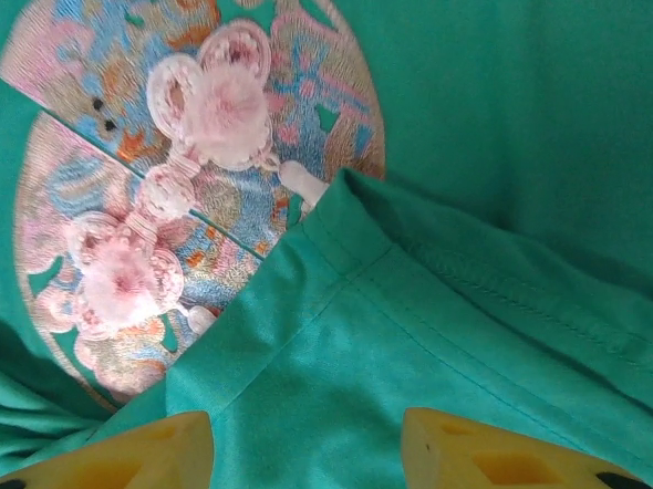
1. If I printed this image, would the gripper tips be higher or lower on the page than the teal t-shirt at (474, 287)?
Lower
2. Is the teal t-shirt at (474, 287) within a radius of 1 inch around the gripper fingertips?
Nope
